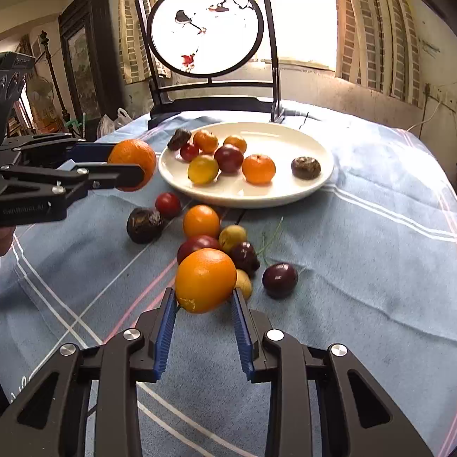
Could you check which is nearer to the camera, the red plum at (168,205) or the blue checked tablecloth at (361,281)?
the blue checked tablecloth
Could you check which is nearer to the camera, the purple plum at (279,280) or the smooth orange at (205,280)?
the smooth orange
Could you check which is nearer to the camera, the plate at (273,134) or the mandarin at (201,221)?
the mandarin
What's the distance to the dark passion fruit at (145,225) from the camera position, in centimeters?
approximately 22.5 centimeters
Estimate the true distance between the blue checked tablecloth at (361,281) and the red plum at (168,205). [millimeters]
approximately 221 millimeters
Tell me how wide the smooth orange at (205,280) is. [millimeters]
approximately 37 millimeters
